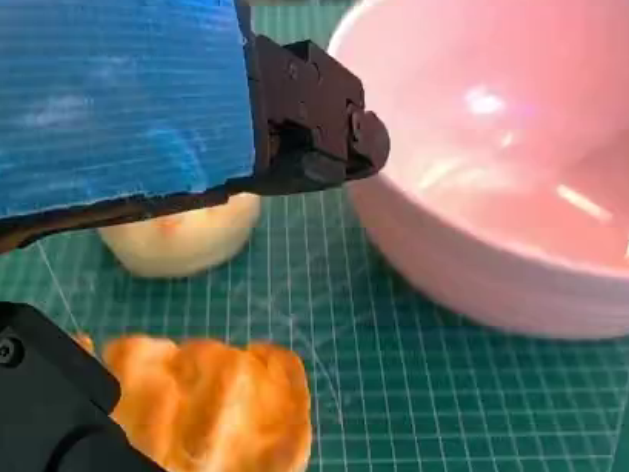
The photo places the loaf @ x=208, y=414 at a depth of 20.3 cm.
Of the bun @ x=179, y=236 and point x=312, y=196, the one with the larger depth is point x=312, y=196.
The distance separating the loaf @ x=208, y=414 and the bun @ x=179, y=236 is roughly 9.4 cm.
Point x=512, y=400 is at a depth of 25.9 cm.
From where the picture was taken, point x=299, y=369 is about 22.7 cm away.
